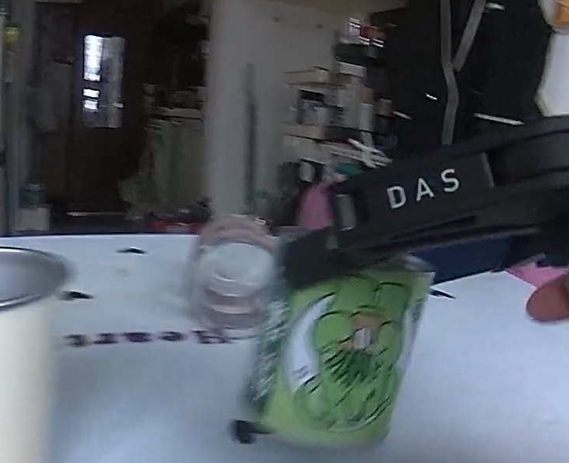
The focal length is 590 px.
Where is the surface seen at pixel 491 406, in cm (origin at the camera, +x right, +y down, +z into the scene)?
(14.4, 11.0, 36.7)

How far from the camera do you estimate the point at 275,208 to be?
2244 mm

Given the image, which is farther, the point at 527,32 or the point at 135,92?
the point at 135,92

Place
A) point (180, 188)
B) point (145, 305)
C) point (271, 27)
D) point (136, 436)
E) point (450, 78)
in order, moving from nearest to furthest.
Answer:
1. point (136, 436)
2. point (145, 305)
3. point (450, 78)
4. point (271, 27)
5. point (180, 188)

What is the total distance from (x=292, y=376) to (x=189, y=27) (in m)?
3.87

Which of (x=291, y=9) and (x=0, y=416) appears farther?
(x=291, y=9)

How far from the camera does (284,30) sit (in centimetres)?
251.9

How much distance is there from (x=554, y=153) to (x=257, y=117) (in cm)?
241.6

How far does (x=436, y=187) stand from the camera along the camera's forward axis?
16.8 cm

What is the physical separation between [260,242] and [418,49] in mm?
885

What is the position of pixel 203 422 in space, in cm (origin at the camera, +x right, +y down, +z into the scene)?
(-4.3, 10.2, 29.9)

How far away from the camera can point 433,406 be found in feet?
1.16

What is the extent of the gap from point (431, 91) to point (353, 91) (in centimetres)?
63.9

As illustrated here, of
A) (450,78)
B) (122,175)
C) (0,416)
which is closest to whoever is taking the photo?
(0,416)

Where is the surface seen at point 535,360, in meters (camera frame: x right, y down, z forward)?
(0.222, 0.099, 0.469)

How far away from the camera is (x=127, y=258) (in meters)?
0.60

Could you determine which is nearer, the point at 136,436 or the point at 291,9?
the point at 136,436

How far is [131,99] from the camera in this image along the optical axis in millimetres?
4390

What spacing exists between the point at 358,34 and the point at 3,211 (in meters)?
1.99

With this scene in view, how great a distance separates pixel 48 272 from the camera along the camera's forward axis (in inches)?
8.59

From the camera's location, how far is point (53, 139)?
4174 millimetres

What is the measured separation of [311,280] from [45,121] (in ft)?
13.56

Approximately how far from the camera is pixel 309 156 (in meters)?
1.97
